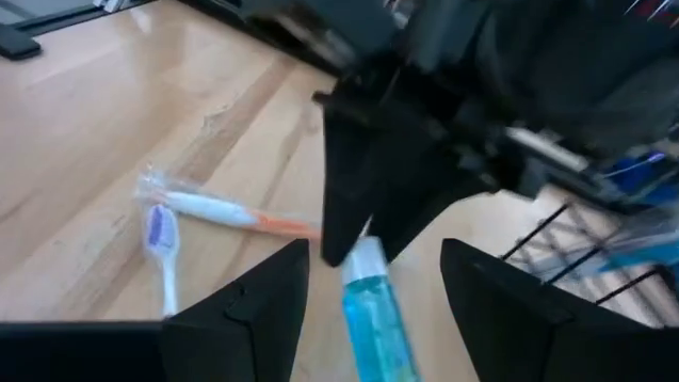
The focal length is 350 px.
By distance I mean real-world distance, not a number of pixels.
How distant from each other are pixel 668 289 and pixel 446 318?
38.5 centimetres

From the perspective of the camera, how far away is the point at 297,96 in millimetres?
398

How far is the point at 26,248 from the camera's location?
0.554 ft

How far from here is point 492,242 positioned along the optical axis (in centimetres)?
34.9

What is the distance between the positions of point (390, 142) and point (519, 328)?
0.280 feet

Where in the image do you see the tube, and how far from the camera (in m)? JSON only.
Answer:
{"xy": [374, 319], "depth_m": 0.142}

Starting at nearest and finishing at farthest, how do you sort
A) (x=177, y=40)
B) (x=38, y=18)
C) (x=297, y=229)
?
(x=297, y=229) → (x=38, y=18) → (x=177, y=40)

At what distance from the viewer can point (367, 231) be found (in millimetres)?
186

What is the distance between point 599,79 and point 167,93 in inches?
12.13

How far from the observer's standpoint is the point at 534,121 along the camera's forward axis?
128mm

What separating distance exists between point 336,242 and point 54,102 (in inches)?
9.19

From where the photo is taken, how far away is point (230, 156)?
278 millimetres

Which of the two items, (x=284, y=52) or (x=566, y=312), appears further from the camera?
(x=284, y=52)

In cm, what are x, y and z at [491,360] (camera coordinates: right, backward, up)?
(3.4, -7.6, -3.8)

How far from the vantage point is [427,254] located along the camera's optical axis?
0.29 m

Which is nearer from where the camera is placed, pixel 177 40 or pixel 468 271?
pixel 468 271

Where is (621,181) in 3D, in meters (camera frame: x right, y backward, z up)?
(2.133, -2.548, 0.068)

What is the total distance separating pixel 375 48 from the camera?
0.11 meters
